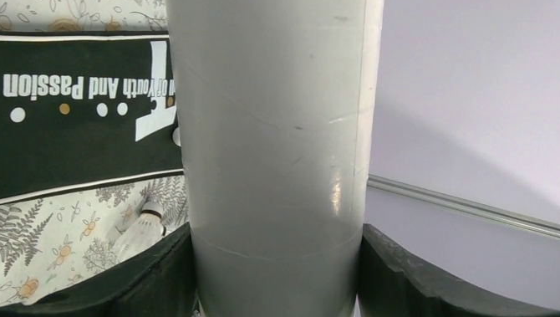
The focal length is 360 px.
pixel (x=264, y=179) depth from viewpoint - 9 centimeters
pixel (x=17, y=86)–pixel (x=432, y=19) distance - 57 centimeters
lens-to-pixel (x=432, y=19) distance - 58 centimeters
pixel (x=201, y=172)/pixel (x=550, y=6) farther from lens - pixel (x=550, y=6)
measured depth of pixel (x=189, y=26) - 9 centimeters
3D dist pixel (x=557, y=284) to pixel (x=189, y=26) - 111 centimeters
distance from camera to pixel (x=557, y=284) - 87 centimeters
